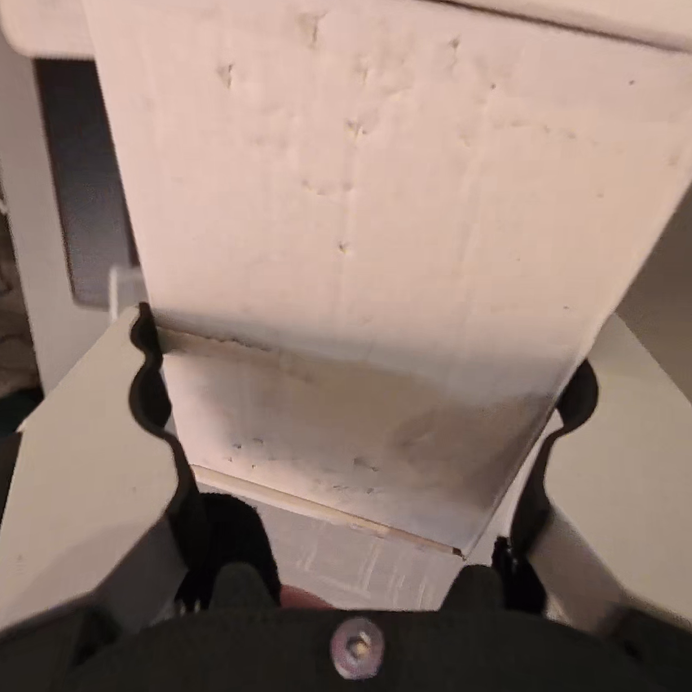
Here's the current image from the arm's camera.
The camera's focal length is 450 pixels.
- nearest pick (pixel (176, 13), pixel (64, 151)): Pixel (176, 13).
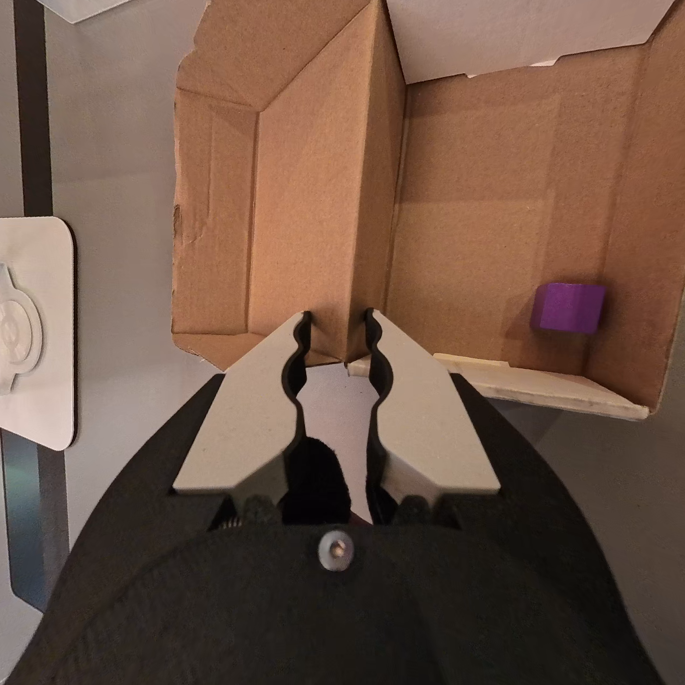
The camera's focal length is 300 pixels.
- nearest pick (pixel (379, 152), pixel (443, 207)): Pixel (379, 152).
